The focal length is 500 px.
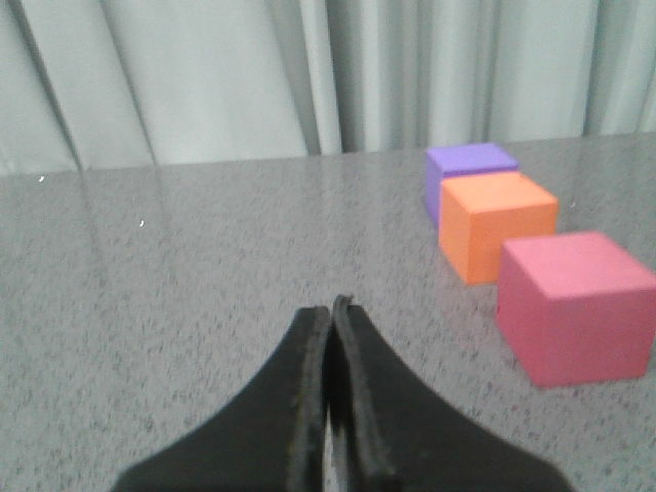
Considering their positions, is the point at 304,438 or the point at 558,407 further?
the point at 558,407

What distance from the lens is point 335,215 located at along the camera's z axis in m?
0.479

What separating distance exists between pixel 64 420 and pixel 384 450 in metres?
0.266

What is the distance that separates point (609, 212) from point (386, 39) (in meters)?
0.322

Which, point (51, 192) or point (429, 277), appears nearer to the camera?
point (429, 277)

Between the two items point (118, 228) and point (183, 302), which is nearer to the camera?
point (183, 302)

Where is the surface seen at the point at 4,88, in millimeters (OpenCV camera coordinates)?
(-384, -159, 599)

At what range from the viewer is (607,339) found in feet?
0.833

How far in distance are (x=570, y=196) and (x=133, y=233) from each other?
41.5 centimetres

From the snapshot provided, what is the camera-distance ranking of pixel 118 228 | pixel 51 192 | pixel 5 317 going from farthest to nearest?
pixel 51 192 → pixel 118 228 → pixel 5 317

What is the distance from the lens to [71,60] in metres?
0.577

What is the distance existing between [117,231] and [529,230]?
1.194 ft

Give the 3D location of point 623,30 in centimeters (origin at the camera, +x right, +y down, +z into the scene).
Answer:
(34.9, -22.8, 59.9)

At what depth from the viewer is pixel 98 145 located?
2.068 feet

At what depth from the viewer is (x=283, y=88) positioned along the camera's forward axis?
617 millimetres

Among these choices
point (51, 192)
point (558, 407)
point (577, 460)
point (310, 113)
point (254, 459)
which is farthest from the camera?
point (310, 113)

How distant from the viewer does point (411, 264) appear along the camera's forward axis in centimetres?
38.9

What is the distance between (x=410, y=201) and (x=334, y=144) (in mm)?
189

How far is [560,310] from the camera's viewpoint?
0.802 ft

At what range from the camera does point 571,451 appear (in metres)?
0.232

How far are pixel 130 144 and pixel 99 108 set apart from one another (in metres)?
0.053

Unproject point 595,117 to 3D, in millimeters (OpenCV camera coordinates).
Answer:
(340, -135, 647)

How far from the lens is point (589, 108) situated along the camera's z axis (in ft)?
2.113
